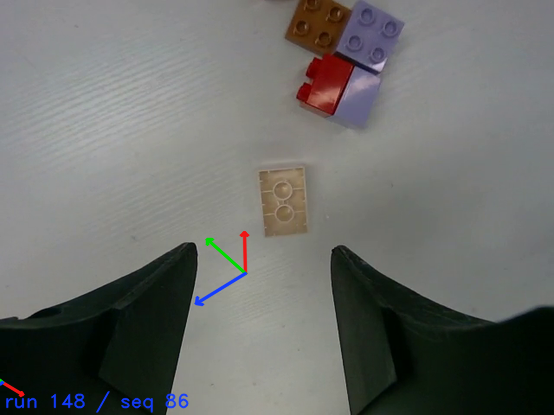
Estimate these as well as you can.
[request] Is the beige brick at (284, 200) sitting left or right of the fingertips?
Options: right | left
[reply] right
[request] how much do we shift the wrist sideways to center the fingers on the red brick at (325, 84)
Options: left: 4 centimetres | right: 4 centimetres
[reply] right: 4 centimetres
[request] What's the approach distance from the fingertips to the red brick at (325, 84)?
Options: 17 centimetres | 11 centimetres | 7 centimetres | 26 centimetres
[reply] 11 centimetres
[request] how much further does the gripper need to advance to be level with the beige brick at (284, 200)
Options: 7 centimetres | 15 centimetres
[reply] 7 centimetres
